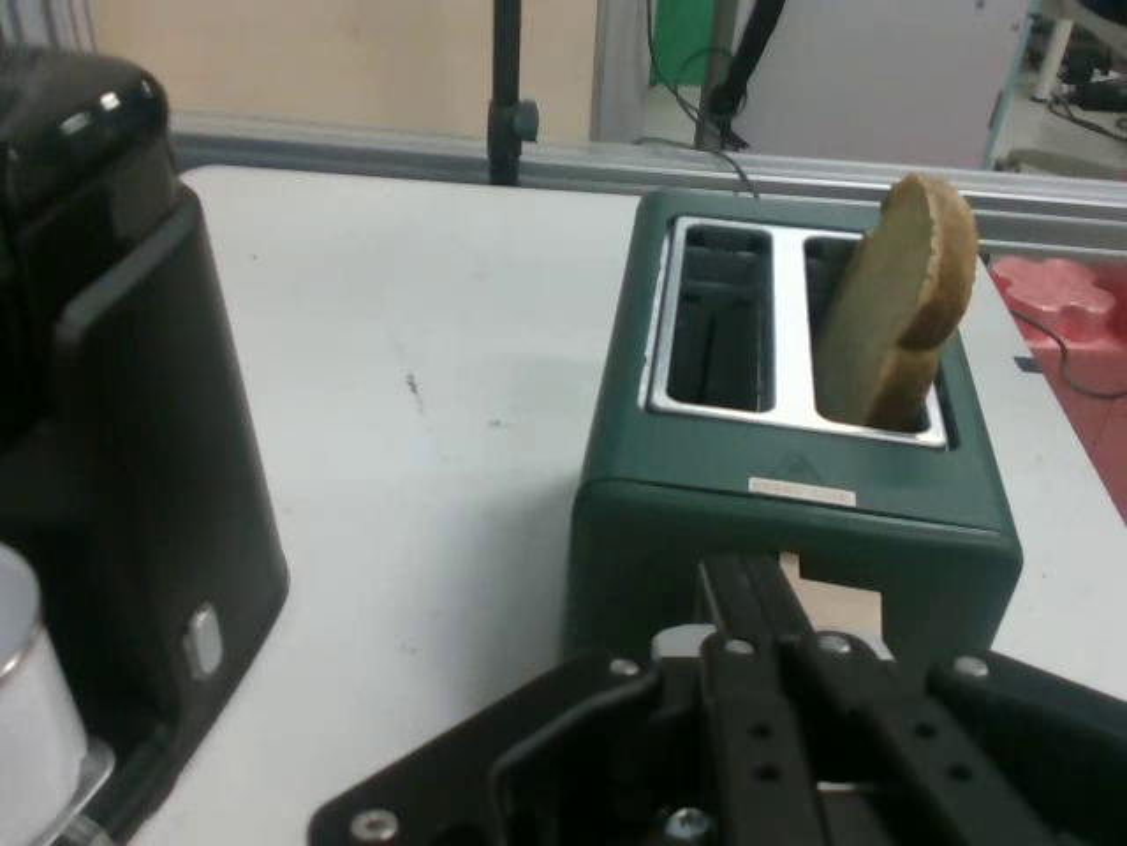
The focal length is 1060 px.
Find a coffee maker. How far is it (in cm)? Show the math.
Location: (124, 443)
Endpoints: (24, 48), (191, 755)
Apparent size = √((191 - 24)² + (755 - 48)²) = 726 px
Physical size ≈ 25.3 cm
Distance from the camera = focal length × physical size / apparent size = 1060 × 25.3 / 726 = 36.9 cm
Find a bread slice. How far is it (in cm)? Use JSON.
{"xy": [898, 300], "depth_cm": 35.1}
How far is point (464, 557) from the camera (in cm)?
50.8
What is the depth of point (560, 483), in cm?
55.5
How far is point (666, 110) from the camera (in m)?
1.225
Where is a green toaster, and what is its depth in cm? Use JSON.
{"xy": [793, 512], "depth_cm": 30.1}
